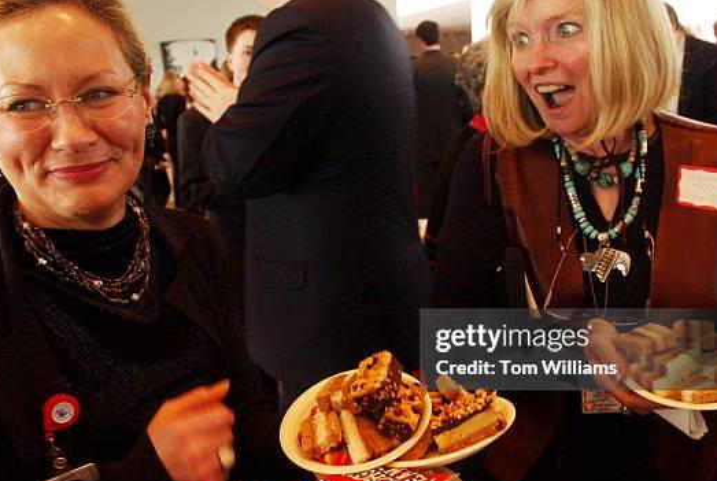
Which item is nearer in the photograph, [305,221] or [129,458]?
[129,458]

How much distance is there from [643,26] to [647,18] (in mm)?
14

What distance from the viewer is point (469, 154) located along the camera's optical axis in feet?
3.75

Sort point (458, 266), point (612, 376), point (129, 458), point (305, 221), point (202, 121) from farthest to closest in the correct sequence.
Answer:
1. point (202, 121)
2. point (305, 221)
3. point (458, 266)
4. point (612, 376)
5. point (129, 458)

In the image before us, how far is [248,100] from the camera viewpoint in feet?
4.83

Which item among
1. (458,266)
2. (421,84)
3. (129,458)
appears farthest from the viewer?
(421,84)

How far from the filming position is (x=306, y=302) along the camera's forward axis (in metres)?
1.63

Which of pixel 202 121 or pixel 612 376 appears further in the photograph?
pixel 202 121

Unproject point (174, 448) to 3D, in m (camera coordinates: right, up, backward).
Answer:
(-0.19, -0.21, -0.69)

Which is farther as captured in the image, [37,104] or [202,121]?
[202,121]

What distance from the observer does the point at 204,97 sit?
162 centimetres

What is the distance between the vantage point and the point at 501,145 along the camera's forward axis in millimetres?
1116

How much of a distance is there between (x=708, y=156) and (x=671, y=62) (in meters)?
0.15

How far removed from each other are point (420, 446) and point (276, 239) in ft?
2.80

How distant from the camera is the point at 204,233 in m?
1.00

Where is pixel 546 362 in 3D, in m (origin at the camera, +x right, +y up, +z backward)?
(0.26, -0.17, -0.95)

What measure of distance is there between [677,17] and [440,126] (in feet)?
8.44

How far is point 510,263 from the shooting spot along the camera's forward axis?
1.05 m

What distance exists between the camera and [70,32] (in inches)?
28.6

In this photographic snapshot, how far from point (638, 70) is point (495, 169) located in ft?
0.80

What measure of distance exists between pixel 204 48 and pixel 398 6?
1.38 metres

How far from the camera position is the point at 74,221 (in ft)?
2.63

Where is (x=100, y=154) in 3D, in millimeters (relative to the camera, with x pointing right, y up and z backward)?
(-290, 97, -775)
